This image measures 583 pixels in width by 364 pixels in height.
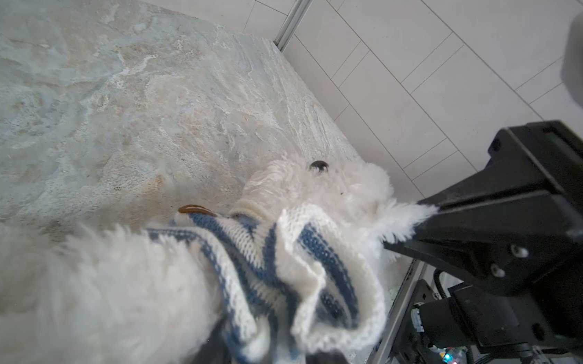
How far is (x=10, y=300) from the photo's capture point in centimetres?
14.3

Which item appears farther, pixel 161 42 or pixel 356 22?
pixel 356 22

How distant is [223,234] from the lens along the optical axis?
0.357 feet

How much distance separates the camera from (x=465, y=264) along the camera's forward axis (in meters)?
0.148

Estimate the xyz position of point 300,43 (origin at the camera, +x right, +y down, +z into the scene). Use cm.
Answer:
(2.4, -41.9, 78.0)

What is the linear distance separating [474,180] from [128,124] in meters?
0.348

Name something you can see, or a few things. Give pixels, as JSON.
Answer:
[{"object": "shirt", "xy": [271, 276]}]

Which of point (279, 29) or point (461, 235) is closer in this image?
point (461, 235)

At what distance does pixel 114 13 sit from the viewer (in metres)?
0.378

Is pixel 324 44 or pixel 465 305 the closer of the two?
pixel 465 305

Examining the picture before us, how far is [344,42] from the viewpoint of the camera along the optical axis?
2.321 ft

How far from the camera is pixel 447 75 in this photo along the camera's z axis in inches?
23.48

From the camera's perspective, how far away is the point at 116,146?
0.255m

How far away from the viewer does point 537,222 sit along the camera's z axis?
117 millimetres

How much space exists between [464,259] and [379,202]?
0.196ft

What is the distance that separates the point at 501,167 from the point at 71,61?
0.445 metres

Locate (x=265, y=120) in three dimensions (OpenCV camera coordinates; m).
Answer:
(-0.059, -0.118, 0.482)
